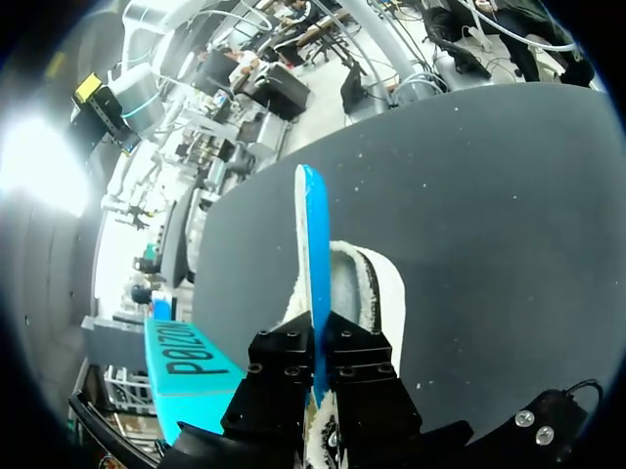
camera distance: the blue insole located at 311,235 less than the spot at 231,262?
yes
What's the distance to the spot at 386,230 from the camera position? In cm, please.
17.9 centimeters
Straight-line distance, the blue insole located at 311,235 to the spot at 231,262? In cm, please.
33.1 centimeters
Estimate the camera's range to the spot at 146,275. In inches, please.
134.9 inches
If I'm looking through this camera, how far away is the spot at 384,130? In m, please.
0.204 meters
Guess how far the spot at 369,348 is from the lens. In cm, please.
7.5 centimeters
